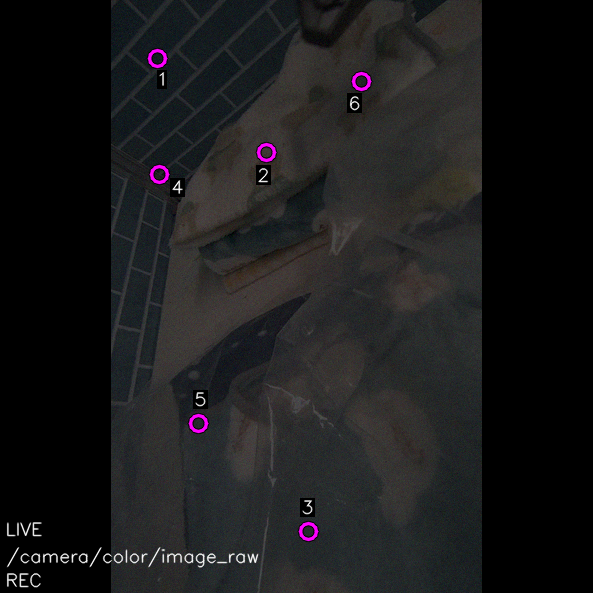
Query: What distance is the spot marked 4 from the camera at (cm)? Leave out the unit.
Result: 68.9
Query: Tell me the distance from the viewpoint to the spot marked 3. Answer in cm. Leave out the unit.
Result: 16.9
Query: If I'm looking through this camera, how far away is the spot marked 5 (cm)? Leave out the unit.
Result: 27.1
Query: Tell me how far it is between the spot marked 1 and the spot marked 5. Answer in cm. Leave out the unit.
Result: 58.3
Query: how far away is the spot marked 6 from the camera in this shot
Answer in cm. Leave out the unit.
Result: 27.9
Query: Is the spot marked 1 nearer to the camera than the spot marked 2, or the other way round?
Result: spot marked 2
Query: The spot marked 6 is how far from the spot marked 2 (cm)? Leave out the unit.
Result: 11.8
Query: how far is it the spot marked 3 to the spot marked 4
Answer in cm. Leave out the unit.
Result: 72.7
